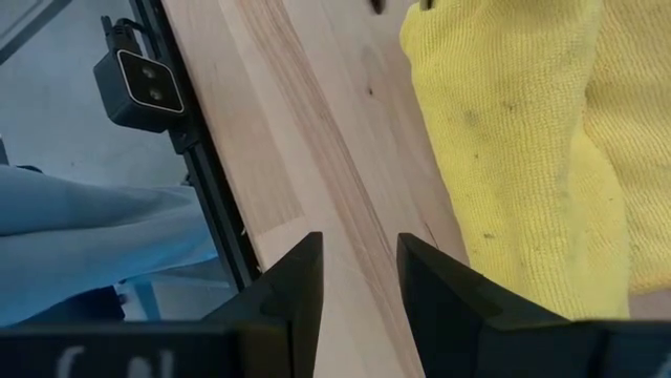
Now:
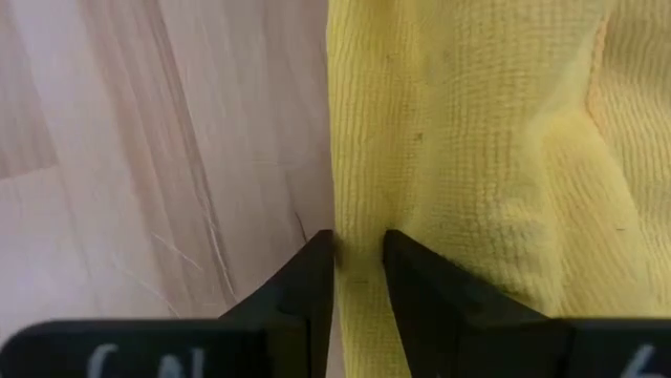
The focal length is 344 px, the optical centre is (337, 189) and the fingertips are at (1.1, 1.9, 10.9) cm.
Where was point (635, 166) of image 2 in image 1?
[618, 158]
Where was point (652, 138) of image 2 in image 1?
[625, 139]
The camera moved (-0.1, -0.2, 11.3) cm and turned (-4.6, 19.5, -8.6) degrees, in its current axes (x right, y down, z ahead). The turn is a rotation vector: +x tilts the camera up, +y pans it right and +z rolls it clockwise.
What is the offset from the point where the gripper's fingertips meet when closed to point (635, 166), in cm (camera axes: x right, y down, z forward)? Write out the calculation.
Same point in image 1: (618, 158)
Lens distortion: small
With the camera's turn undone = (618, 158) rotated by (4.6, -19.5, 8.6) degrees = (465, 165)
Parallax in x = 465 - 635 = -170 px
Pixels from centre = 465 - 337 = 128 px
Depth = (focal length * move right - pixels from centre * move ahead) / parallax = (344 * (-0.1) - 128 * 11.3) / (-170) = (-34.4 - 1446.4) / (-170) = -1480.8 / (-170) = 8.7 cm
Right of the camera: about 7.7 cm
Down from the camera: about -0.6 cm
From the fingertips = (right, down, depth) - fingertips = (7.7, -0.6, 8.7) - (1.1, 1.9, 10.9) = (6.6, -2.5, -2.2) cm
Between the fingers? no
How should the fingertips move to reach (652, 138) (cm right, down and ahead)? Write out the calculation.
Same point in image 1: (625, 139)
Lens distortion: small
With the camera's turn undone = (625, 139) rotated by (4.6, -19.5, 8.6) degrees = (472, 151)
Parallax in x = 472 - 652 = -180 px
Pixels from centre = 472 - 337 = 135 px
Depth = (focal length * move right - pixels from centre * move ahead) / parallax = (344 * (-0.1) - 135 * 11.3) / (-180) = (-34.4 - 1525.5) / (-180) = -1559.9 / (-180) = 8.7 cm
Right of the camera: about 8.1 cm
Down from the camera: about -1.3 cm
From the fingertips = (right, down, depth) - fingertips = (8.1, -1.3, 8.7) - (1.1, 1.9, 10.9) = (7.0, -3.2, -2.2) cm
Between the fingers? no
